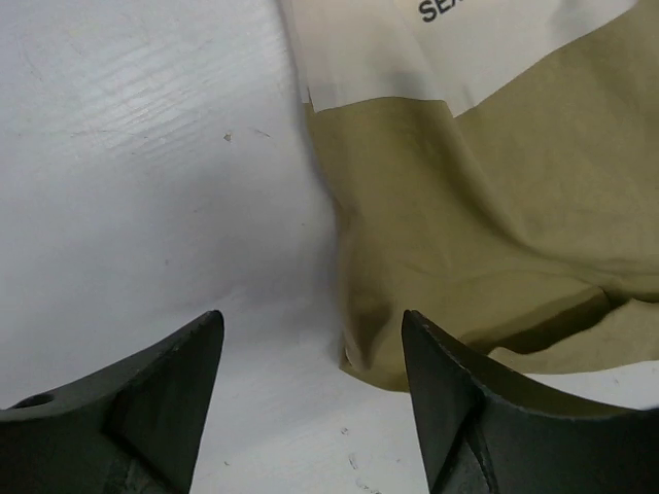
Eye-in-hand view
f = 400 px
1. do i go right to grab the cloth at column 499, row 218?
A. Yes B. No
A.
2. Along the approach direction, how far is the cloth at column 499, row 218 past the fingertips?
A. 0.20 m B. 0.05 m C. 0.09 m
B.
